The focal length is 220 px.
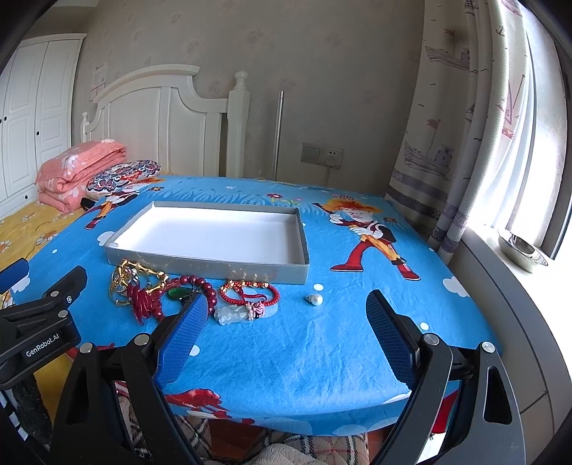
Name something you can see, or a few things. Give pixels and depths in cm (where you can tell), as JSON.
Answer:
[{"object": "grey shallow box", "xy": [215, 267], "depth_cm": 25.4}, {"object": "gold bangles", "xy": [122, 279]}, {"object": "pearl", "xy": [315, 299], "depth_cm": 24.5}]

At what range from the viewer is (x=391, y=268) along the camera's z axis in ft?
1.066

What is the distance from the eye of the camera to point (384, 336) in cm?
8.5

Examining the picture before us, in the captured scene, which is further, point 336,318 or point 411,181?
point 411,181

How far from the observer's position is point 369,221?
1.570ft

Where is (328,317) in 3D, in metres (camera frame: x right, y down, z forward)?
(0.045, 0.091, 0.232)

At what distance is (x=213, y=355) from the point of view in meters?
0.175

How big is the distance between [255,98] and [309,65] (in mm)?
284

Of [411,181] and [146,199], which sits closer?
[146,199]

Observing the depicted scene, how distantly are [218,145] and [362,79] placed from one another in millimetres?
707

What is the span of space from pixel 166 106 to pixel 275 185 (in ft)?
2.754

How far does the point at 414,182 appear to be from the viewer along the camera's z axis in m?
0.571

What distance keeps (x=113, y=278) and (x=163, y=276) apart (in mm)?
72

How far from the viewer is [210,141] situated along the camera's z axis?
92.8 centimetres

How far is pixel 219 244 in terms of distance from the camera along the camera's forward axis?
331 mm

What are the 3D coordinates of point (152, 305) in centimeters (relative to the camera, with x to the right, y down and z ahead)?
(-13.9, 7.0, 18.7)

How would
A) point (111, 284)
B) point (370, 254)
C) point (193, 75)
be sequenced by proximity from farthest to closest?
point (193, 75) → point (370, 254) → point (111, 284)

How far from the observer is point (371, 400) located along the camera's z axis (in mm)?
146
